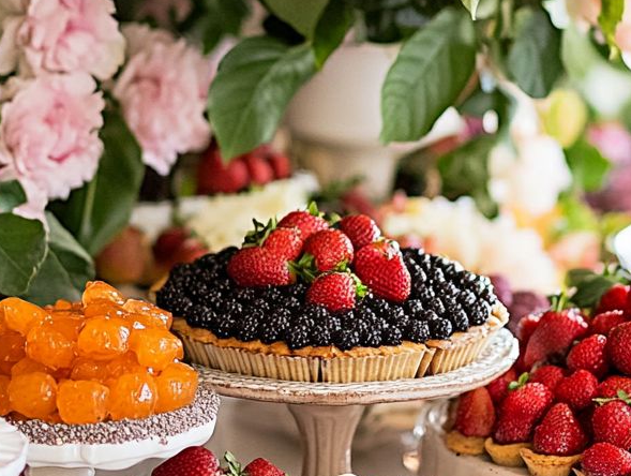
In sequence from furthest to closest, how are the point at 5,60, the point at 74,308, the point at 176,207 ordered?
the point at 176,207 > the point at 5,60 > the point at 74,308

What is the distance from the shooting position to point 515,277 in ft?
6.01

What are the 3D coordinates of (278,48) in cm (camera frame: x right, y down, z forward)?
(-4, -19, 156)

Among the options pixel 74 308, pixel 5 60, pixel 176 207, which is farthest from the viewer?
pixel 176 207

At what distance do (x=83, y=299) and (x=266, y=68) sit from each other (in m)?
0.36

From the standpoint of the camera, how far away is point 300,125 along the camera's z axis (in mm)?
1863

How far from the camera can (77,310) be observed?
1197 mm

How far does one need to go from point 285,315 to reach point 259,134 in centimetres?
36

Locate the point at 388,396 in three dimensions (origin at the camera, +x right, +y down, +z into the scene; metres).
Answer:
(0.06, 0.12, 1.21)

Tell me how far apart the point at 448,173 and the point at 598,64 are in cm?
73

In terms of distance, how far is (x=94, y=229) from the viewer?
1.55 metres

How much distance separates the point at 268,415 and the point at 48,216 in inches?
14.3

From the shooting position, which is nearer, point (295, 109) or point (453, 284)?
point (453, 284)

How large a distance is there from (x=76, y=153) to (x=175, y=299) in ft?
0.72

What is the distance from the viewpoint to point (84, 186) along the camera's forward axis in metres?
1.53

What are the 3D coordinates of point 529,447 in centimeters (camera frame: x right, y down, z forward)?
(18, 18, 132)

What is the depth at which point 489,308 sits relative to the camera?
1.32 m

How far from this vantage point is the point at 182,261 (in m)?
1.67

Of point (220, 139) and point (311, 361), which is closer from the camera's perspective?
point (311, 361)

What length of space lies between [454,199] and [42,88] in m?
0.77

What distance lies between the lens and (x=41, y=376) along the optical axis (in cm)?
112

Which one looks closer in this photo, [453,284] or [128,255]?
[453,284]

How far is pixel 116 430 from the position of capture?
1.10 meters
